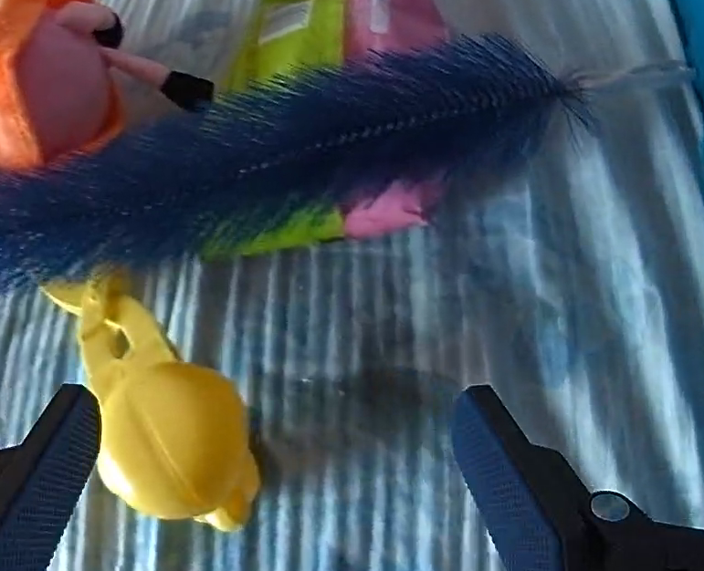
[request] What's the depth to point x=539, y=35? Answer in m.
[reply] 0.27 m
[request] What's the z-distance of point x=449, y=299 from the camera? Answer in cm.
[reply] 22 cm
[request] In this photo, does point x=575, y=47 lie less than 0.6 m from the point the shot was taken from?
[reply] Yes
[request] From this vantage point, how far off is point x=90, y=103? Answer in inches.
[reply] 9 in
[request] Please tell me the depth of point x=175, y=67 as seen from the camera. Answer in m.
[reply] 0.28 m
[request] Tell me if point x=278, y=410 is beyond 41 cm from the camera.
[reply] No
